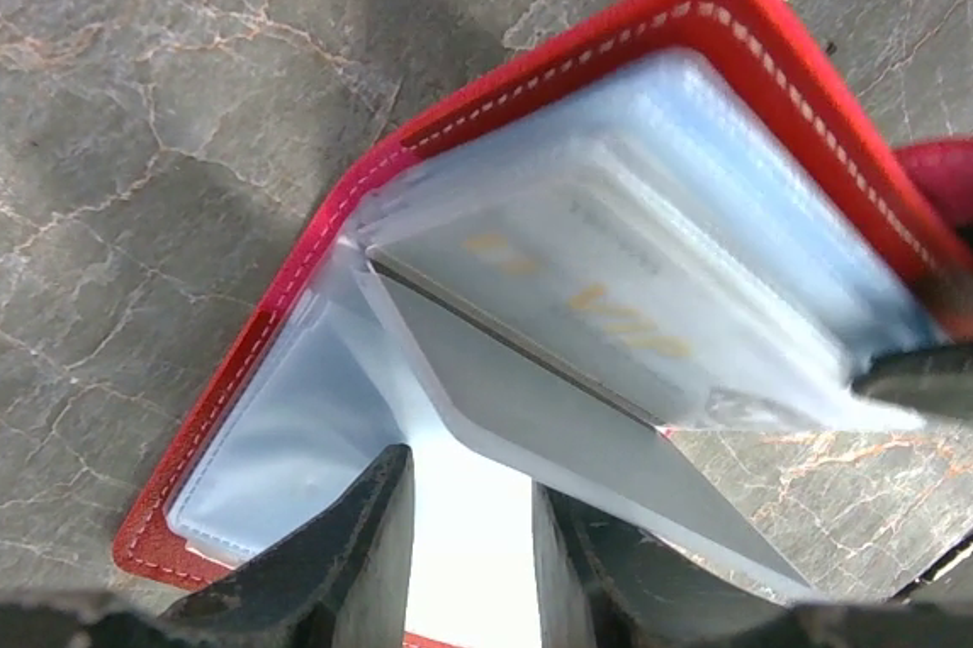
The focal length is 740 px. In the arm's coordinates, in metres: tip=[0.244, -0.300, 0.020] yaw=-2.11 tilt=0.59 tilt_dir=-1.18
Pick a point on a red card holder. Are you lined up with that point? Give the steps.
Red card holder: at (714, 11)
Spot straight below the gripper: (455, 437)
Gap right in the picture ≈ 0.008 m
Gap up in the picture ≈ 0.080 m
Picture right, in the arm's axes = (cos(yaw), sin(yaw)) = (cos(-2.11), sin(-2.11)) = (-0.513, -0.858)
Picture up, in the arm's axes = (-sin(yaw), cos(yaw)) = (0.858, -0.513)
Move = gap right · picture right + gap up · picture up = 0.008 · (-0.513, -0.858) + 0.080 · (0.858, -0.513) = (0.065, -0.048) m
New position = tip + move = (0.244, -0.300) + (0.065, -0.048) = (0.309, -0.348) m
Length of the move = √(0.065² + (-0.048)²) = 0.081 m
Lined up (within 0.02 m)? 0.081 ≥ 0.02, so no
